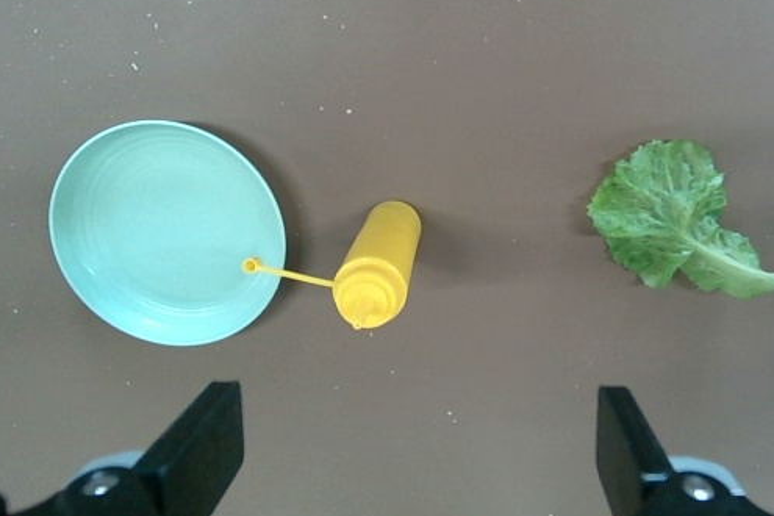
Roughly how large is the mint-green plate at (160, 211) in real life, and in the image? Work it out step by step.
Real size ≈ 19.9 cm
Edge pixels: (81, 146), (253, 319)
Apparent size = √((253 - 81)² + (319 - 146)²) = 244 px
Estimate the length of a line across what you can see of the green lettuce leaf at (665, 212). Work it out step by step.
Real size ≈ 13.7 cm
Edge pixels: (630, 156), (715, 290)
Apparent size = √((715 - 630)² + (290 - 156)²) = 159 px
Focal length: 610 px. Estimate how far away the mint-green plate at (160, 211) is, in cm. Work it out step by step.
Depth = focal length · real size / apparent size = 610 · 19.9 / 244 = 49.8 cm
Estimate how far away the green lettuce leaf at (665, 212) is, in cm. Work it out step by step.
Depth = focal length · real size / apparent size = 610 · 13.7 / 159 = 52.6 cm
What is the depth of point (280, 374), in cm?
55.9
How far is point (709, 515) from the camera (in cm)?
9.7
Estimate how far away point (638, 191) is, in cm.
49.5
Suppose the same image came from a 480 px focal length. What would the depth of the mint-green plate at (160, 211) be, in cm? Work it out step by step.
Depth = focal length · real size / apparent size = 480 · 19.9 / 244 = 39.1 cm
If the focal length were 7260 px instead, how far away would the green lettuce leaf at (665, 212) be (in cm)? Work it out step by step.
Depth = focal length · real size / apparent size = 7260 · 13.7 / 159 = 625.5 cm
